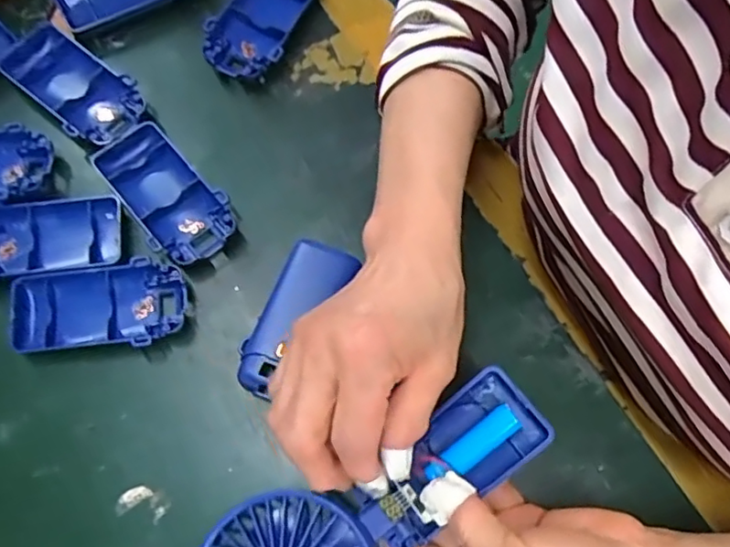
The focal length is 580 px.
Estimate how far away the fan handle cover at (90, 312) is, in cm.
32.7
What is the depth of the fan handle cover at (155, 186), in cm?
34.4
